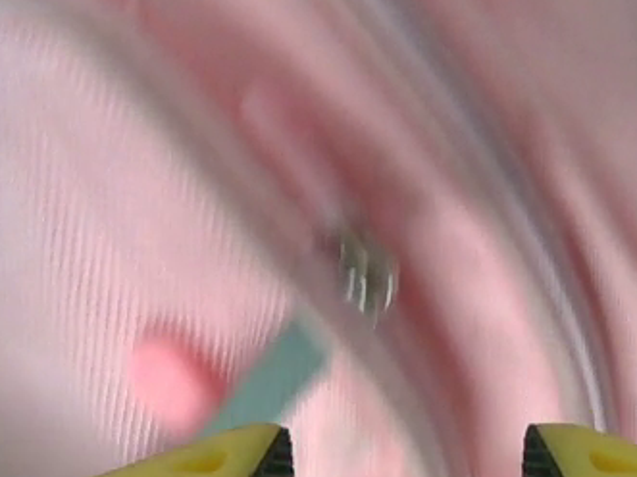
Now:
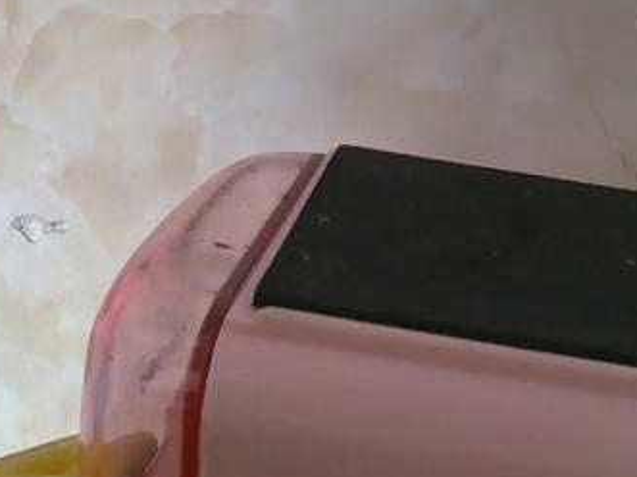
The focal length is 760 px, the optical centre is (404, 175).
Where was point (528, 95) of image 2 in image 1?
out of view
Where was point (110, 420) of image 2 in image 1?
moved
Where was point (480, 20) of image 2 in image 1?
out of view
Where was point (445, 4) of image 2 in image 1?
out of view
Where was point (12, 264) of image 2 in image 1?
out of view
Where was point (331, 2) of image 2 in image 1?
out of view
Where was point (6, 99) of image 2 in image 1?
out of view
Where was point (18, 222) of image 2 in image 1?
out of view
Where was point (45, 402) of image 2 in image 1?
out of view
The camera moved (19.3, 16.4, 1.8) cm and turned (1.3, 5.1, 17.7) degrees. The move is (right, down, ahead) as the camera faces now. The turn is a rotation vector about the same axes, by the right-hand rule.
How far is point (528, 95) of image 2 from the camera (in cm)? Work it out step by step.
In image 1: out of view, so can't triangulate
Depth ~ 14.5 cm
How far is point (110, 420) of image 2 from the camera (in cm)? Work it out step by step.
In image 1: it moved, so can't triangulate
Depth ~ 6.3 cm
